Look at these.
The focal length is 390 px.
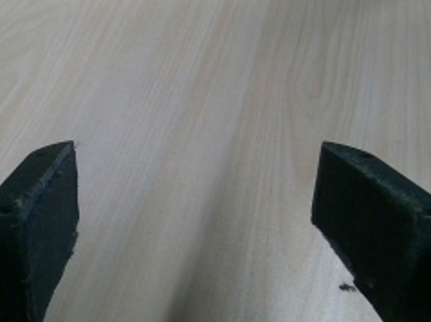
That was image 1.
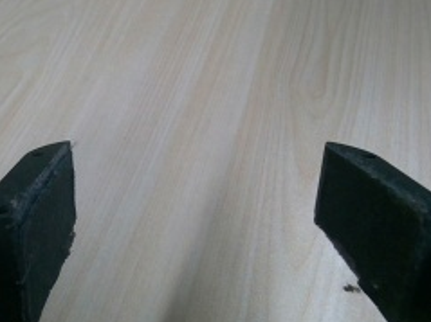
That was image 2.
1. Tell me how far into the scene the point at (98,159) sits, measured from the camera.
Approx. 18.4 centimeters
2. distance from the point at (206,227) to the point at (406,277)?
Approx. 10.1 centimeters
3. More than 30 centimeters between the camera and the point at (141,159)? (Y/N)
N
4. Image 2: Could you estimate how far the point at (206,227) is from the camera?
Approx. 17.3 centimeters
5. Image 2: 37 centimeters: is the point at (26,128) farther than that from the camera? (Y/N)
N
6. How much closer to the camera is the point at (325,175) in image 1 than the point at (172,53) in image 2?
11.8 centimeters
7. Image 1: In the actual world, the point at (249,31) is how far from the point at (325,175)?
Approx. 15.6 centimeters
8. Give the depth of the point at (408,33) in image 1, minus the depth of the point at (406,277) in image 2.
17.0 centimeters
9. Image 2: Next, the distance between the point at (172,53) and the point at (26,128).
Approx. 9.3 centimeters
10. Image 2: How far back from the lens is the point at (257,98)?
Approx. 21.4 centimeters
